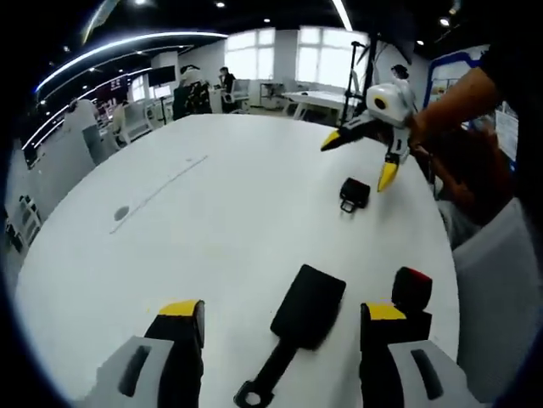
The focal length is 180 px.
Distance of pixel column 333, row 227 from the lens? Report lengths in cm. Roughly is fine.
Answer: 25 cm.
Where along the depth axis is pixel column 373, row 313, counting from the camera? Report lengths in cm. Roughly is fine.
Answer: 8 cm.
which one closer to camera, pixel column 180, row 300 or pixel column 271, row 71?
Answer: Pixel column 180, row 300.
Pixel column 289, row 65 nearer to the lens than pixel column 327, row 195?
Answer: No.
